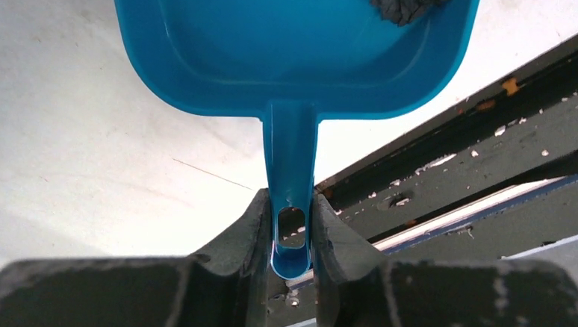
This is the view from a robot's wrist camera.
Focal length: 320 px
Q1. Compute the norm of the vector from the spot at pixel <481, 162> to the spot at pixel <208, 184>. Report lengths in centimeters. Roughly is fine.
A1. Approx. 17 cm.

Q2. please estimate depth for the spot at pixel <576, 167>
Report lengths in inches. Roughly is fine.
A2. Approx. 7 in.

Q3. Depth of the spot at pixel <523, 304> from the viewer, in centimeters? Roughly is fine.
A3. Approx. 3 cm.

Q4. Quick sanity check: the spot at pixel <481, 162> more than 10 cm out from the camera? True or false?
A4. True.

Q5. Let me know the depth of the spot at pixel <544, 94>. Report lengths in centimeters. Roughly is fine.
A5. Approx. 16 cm.

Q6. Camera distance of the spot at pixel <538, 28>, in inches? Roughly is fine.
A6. Approx. 5 in.

